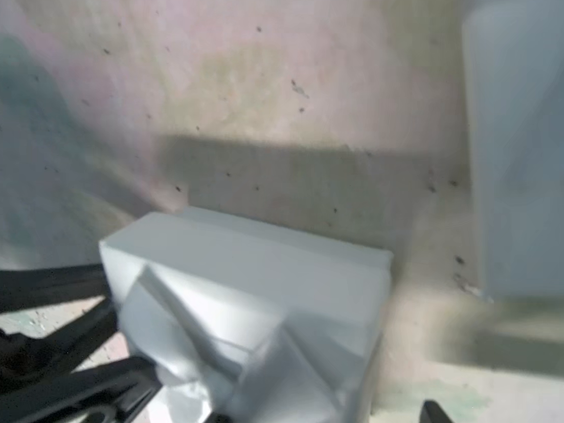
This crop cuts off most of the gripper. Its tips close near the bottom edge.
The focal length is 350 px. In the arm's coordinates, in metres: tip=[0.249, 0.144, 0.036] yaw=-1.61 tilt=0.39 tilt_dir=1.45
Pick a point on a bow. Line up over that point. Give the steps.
Bow: pixel (247, 381)
Going straight down, the gripper lands at: (320, 417)
Offset right in the picture ≈ -0.013 m
Offset up in the picture ≈ 0.020 m
Picture right, in the arm's axes = (cos(yaw), sin(yaw)) = (cos(-1.61), sin(-1.61)) = (-0.039, -0.999)
Picture up, in the arm's axes = (-sin(yaw), cos(yaw)) = (0.999, -0.039)
Move = offset right * picture right + offset up * picture up = -0.013 * (-0.039, -0.999) + 0.020 * (0.999, -0.039) = (0.020, 0.012) m
Target = tip + move = (0.249, 0.144) + (0.020, 0.012) = (0.269, 0.156) m
Distance to move = sqrt(0.020^2 + 0.012^2) = 0.023 m
Lined up to begin with (within 0.02 m)? 0.023 >= 0.02, so no
